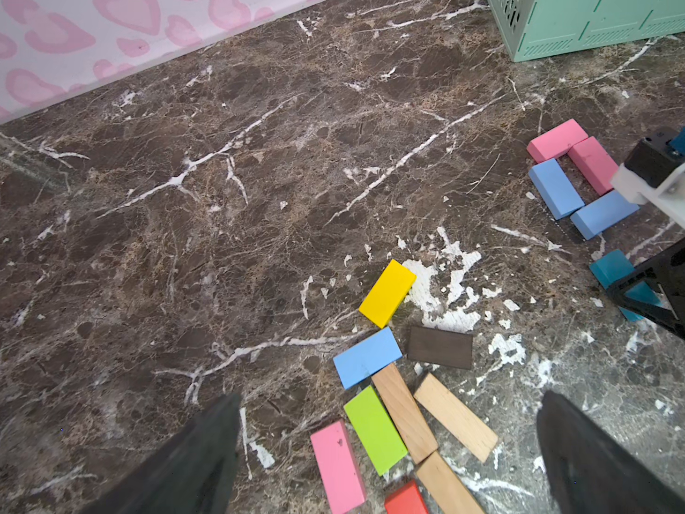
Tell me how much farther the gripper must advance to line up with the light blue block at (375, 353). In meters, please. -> 0.153m
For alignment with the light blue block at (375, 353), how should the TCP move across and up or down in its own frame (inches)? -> left 0.5in, then down 5.5in
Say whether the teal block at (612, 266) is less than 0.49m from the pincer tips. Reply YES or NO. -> YES
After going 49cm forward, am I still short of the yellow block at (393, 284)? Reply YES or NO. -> NO
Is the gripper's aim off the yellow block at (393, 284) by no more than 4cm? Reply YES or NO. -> NO
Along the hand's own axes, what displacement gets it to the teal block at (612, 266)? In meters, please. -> right 0.223m, then down 0.083m, then forward 0.202m
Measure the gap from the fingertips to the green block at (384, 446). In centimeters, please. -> 21.2cm
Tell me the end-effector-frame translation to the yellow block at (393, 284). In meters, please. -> right 0.005m, then down 0.100m, then forward 0.198m
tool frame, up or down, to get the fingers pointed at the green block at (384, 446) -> down
